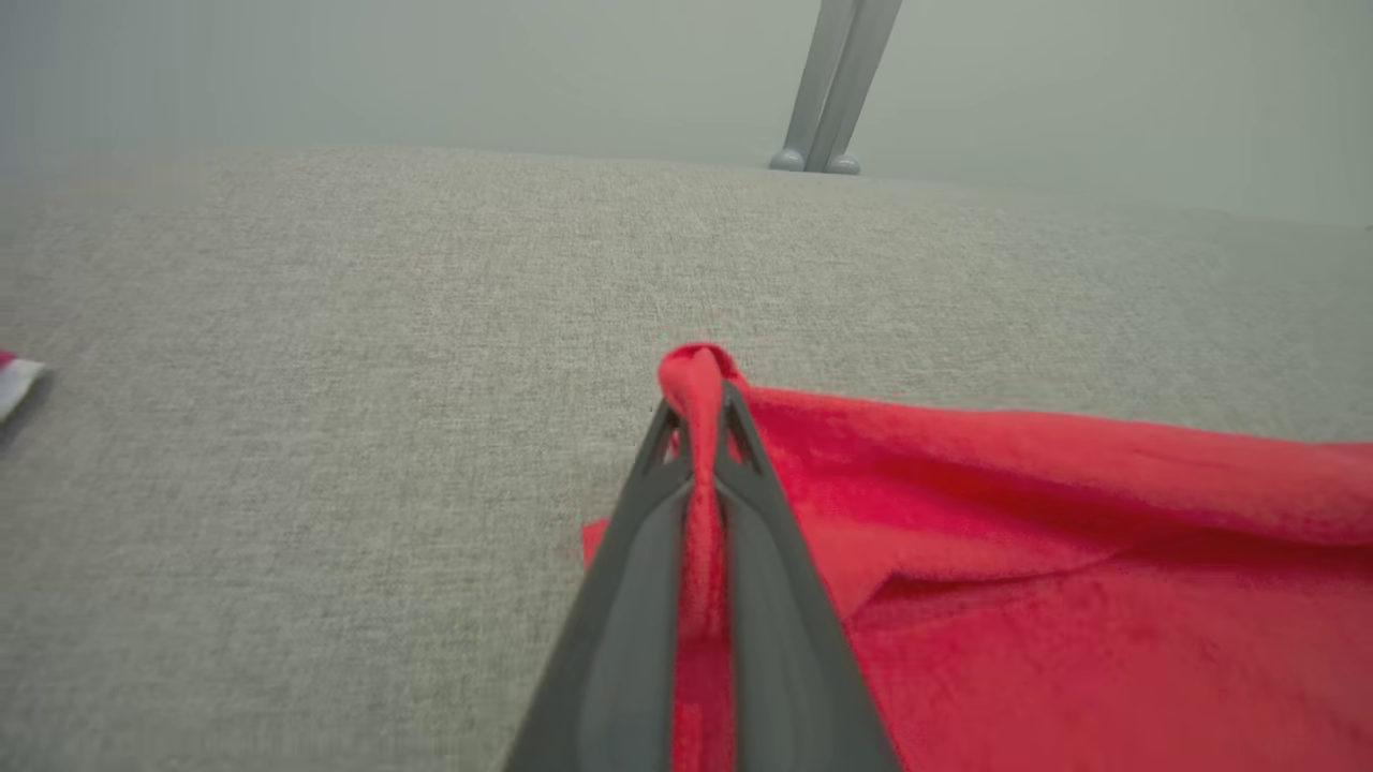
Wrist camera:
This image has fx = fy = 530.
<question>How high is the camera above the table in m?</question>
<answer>around 0.128 metres</answer>
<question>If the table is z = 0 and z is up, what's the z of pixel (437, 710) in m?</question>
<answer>around 0.000 metres</answer>
